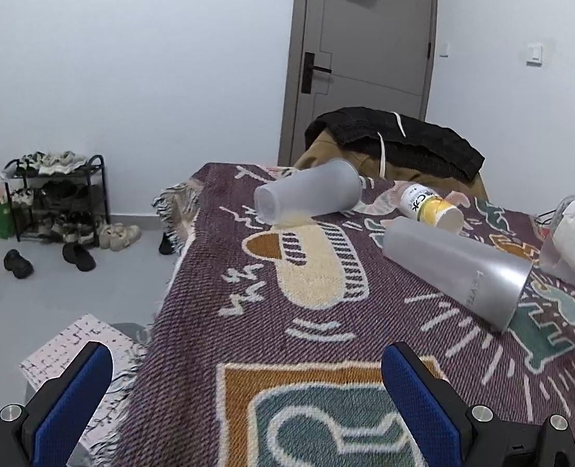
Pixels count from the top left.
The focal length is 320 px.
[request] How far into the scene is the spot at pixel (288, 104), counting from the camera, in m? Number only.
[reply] 1.67
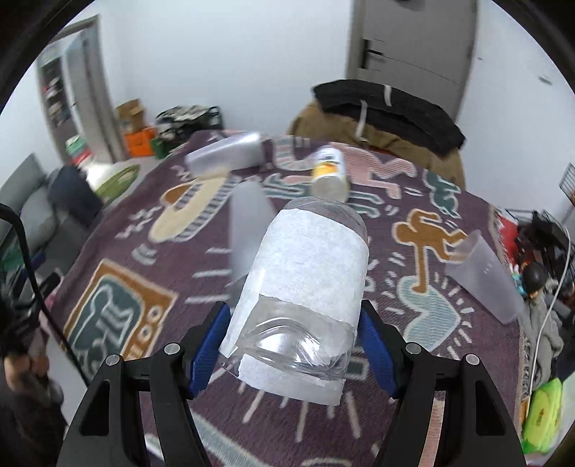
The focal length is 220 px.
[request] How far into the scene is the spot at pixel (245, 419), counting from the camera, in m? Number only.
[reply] 0.17
